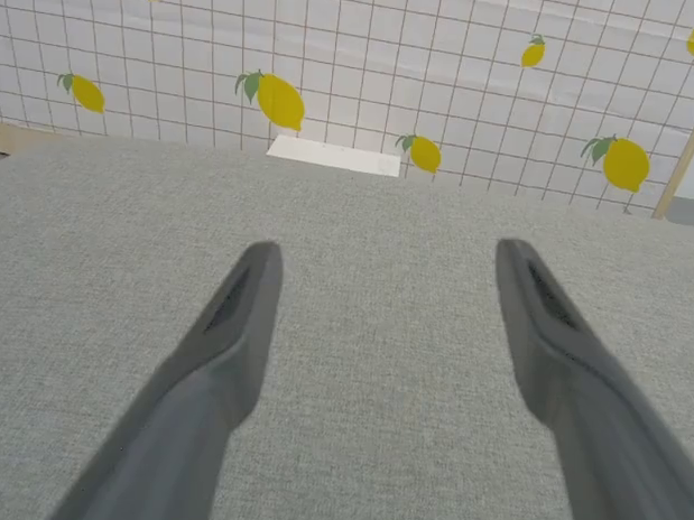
**Question:** Distance from camera: which is greater, the desk at <379, 509> or pixel <392, 360>?
**Answer:** Pixel <392, 360>.

**Question:** Tell me the distance between the camera and pixel <362, 243>.
**Answer:** About 34.1cm.

**Question:** From this vantage point, how far off is pixel <62, 469>?
**Answer:** About 21.2cm.

